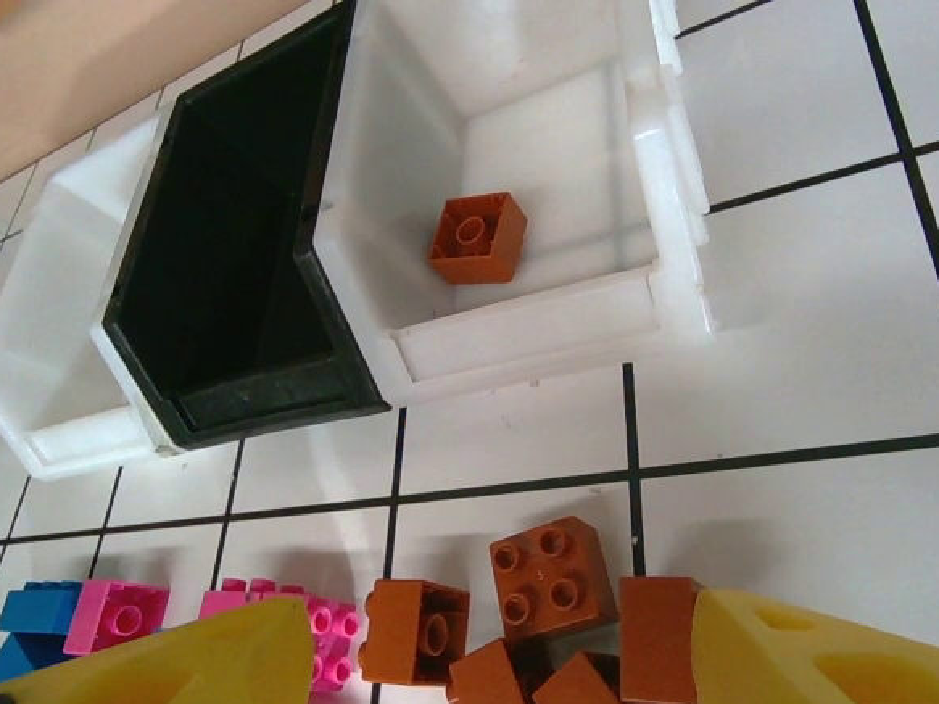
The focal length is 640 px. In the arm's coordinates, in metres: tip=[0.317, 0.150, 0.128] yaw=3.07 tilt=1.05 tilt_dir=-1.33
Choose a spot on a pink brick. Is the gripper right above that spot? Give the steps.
Pink brick: at (118, 612)
Where the gripper would land: (661, 673)
Gap right in the picture ≈ -0.242 m
Gap up in the picture ≈ 0.040 m
Picture right, in the arm's axes = (cos(yaw), sin(yaw)) = (cos(3.07), sin(3.07)) = (-0.997, 0.072)
Picture up, in the arm's axes = (-sin(yaw), cos(yaw)) = (-0.072, -0.997)
Move = gap right × picture right + gap up × picture up = -0.242 × (-0.997, 0.072) + 0.040 × (-0.072, -0.997) = (0.238, -0.057) m
Target = tip + move = (0.317, 0.150) + (0.238, -0.057) = (0.555, 0.093) m
Distance to move = √(0.238² + (-0.057)²) = 0.245 m
Lined up (within 0.02 m)? 0.245 ≥ 0.02, so no
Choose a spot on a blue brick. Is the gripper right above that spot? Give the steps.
Blue brick: at (42, 608)
Where the gripper would land: (661, 673)
Gap right in the picture ≈ -0.288 m
Gap up in the picture ≈ 0.045 m
Picture right, in the arm's axes = (cos(yaw), sin(yaw)) = (cos(3.07), sin(3.07)) = (-0.997, 0.072)
Picture up, in the arm's axes = (-sin(yaw), cos(yaw)) = (-0.072, -0.997)
Move = gap right × picture right + gap up × picture up = -0.288 × (-0.997, 0.072) + 0.045 × (-0.072, -0.997) = (0.284, -0.066) m
Target = tip + move = (0.317, 0.150) + (0.284, -0.066) = (0.601, 0.084) m
Distance to move = √(0.284² + (-0.066)²) = 0.292 m
Lined up (within 0.02 m)? 0.292 ≥ 0.02, so no
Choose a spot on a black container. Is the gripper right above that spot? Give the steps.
Black container: at (235, 345)
Where the gripper would land: (661, 673)
Gap right in the picture ≈ -0.192 m
Gap up in the picture ≈ 0.164 m
Picture right, in the arm's axes = (cos(yaw), sin(yaw)) = (cos(3.07), sin(3.07)) = (-0.997, 0.072)
Picture up, in the arm's axes = (-sin(yaw), cos(yaw)) = (-0.072, -0.997)
Move = gap right × picture right + gap up × picture up = -0.192 × (-0.997, 0.072) + 0.164 × (-0.072, -0.997) = (0.180, -0.177) m
Target = tip + move = (0.317, 0.150) + (0.180, -0.177) = (0.497, -0.027) m
Distance to move = √(0.180² + (-0.177)²) = 0.252 m
Lined up (within 0.02 m)? 0.252 ≥ 0.02, so no
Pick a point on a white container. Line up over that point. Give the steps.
White container: at (543, 100)
Where the gripper would land: (661, 673)
Gap right in the picture ≈ -0.022 m
Gap up in the picture ≈ 0.255 m
Picture right, in the arm's axes = (cos(yaw), sin(yaw)) = (cos(3.07), sin(3.07)) = (-0.997, 0.072)
Picture up, in the arm's axes = (-sin(yaw), cos(yaw)) = (-0.072, -0.997)
Move = gap right × picture right + gap up × picture up = -0.022 × (-0.997, 0.072) + 0.255 × (-0.072, -0.997) = (0.004, -0.256) m
Target = tip + move = (0.317, 0.150) + (0.004, -0.256) = (0.321, -0.106) m
Distance to move = √(0.004² + (-0.256)²) = 0.256 m
Lined up before the move (within 0.02 m)? 0.256 ≥ 0.02, so no
